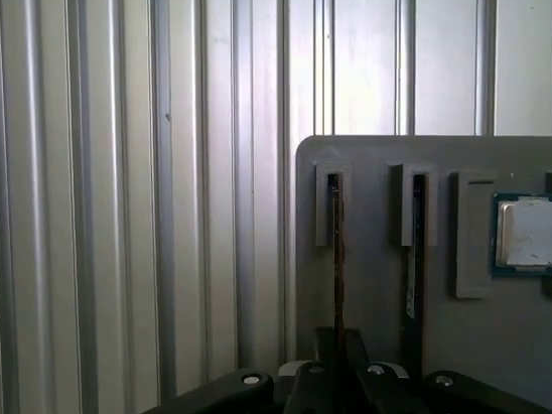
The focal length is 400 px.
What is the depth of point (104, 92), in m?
0.192
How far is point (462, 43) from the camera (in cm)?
19.1
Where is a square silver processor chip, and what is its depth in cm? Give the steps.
Pixel: (533, 224)
Edges: (530, 269), (534, 196)
Span in the image = √((534 - 530)² + (269 - 196)²) = 73 px
Physical span ≈ 3.3 cm
Distance = focal length · physical span / span in the image = 400 · 3.3 / 73 = 18.1 cm
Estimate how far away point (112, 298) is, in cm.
19.7
